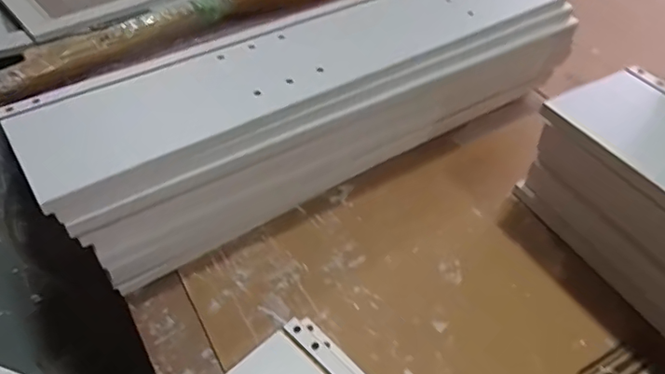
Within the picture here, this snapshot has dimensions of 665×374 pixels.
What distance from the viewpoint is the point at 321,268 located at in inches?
19.00

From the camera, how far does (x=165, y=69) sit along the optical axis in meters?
0.46

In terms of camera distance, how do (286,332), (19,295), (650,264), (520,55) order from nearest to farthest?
(286,332)
(650,264)
(520,55)
(19,295)

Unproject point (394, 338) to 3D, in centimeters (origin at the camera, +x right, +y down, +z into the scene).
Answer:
(5.1, 12.6, 44.1)

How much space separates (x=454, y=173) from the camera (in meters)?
0.57

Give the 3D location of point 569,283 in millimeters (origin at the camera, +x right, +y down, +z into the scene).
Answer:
(219, 90, 496)

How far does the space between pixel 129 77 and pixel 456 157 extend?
343mm

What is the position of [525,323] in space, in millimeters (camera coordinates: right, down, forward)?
(164, 116, 455)

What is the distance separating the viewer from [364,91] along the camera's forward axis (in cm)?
46.8

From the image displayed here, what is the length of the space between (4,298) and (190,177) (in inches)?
46.47

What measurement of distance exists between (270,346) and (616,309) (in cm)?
31.2

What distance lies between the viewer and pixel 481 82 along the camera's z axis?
21.97 inches

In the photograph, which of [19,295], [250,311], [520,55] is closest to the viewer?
[250,311]

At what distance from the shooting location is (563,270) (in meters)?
0.51

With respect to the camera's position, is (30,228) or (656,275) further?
(30,228)

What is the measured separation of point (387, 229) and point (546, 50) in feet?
0.89

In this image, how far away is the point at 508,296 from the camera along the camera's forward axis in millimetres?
474

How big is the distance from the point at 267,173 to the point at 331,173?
83mm

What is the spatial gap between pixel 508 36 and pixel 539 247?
211mm

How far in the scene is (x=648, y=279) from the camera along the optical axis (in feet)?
1.63

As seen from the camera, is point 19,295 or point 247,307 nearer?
point 247,307

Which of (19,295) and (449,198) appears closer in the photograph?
(449,198)

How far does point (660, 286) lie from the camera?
49.1 cm
